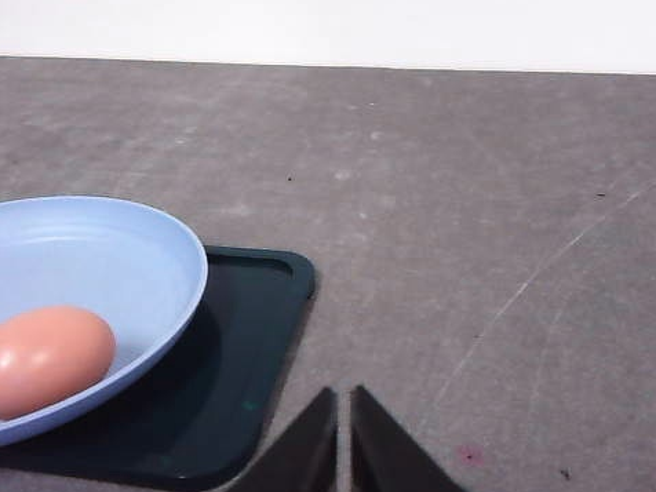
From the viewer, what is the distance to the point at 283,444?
9.7cm

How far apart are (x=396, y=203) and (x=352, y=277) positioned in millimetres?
97

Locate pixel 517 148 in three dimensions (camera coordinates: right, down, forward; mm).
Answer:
(158, -82, 520)

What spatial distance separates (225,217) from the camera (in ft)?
1.423

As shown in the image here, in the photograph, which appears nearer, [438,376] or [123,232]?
[438,376]

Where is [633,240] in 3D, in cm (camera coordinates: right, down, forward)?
(19.4, -0.3, 39.5)

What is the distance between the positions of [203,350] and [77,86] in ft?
1.581

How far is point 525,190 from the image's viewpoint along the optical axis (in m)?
0.456

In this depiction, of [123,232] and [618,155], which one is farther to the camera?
[618,155]

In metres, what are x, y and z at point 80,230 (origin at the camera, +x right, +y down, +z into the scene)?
(-0.152, -0.009, 0.387)

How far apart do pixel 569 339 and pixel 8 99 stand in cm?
59.0

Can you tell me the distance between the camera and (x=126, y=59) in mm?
766

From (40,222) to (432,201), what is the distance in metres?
0.257

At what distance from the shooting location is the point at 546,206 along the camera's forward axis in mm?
437

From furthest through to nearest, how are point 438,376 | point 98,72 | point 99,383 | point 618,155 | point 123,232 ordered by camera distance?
point 98,72, point 618,155, point 123,232, point 438,376, point 99,383

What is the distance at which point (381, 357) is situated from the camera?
1.012ft

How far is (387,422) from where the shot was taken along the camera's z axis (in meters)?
0.105

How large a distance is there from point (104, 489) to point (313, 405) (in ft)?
0.574

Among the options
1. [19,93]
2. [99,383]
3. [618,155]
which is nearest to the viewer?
[99,383]

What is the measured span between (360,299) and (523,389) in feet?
0.333

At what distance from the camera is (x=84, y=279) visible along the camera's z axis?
0.359 meters

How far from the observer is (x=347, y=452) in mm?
106

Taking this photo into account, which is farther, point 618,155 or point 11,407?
point 618,155
